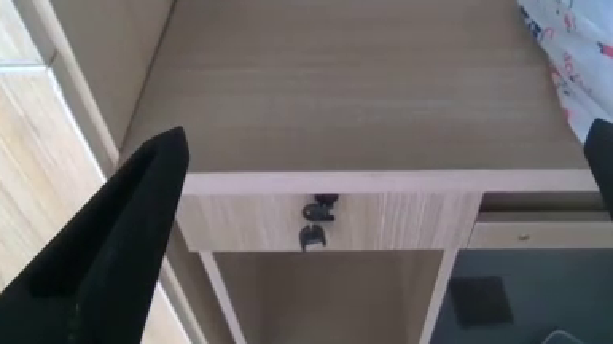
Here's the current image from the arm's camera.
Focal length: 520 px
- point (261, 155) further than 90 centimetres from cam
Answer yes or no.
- no
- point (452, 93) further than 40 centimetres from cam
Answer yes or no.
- yes
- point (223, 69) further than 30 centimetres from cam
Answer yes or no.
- yes
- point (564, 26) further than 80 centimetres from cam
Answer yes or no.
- no
